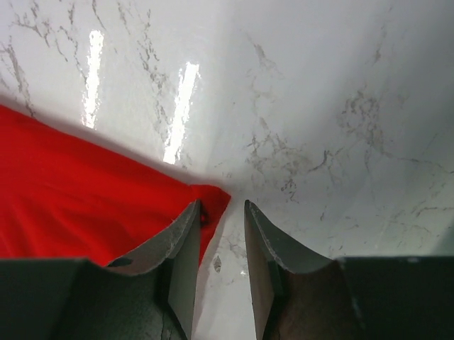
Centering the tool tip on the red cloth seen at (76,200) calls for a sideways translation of 9.9 centimetres left.
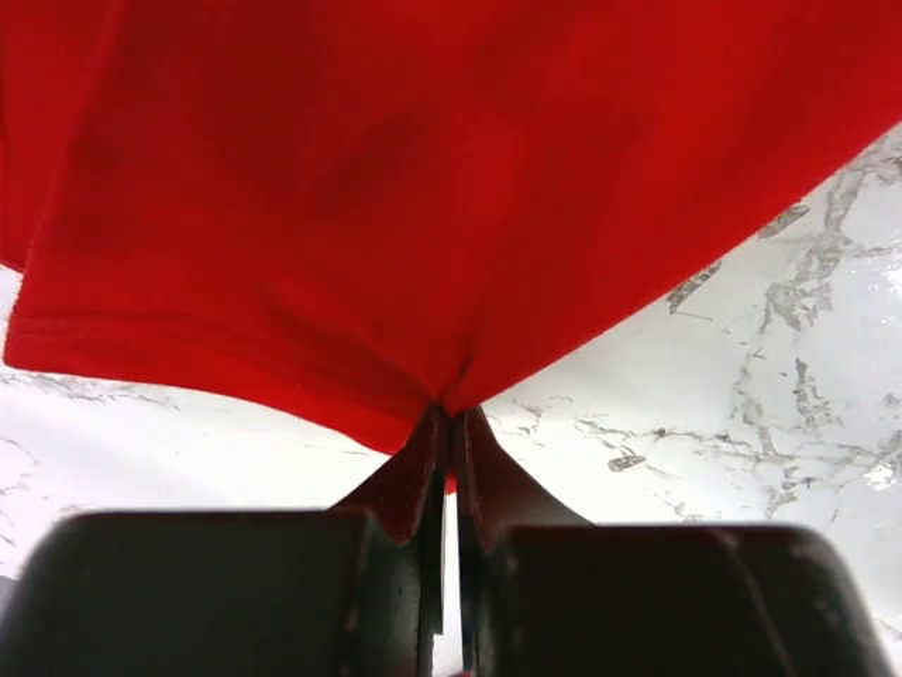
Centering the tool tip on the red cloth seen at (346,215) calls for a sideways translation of 2.2 centimetres left.
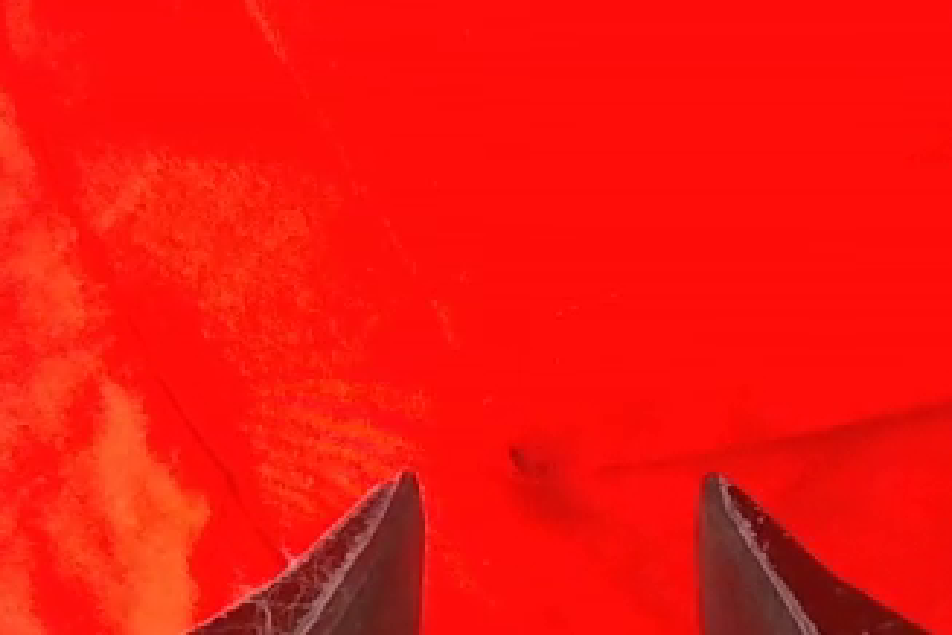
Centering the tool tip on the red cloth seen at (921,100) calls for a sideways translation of 4.7 centimetres right.
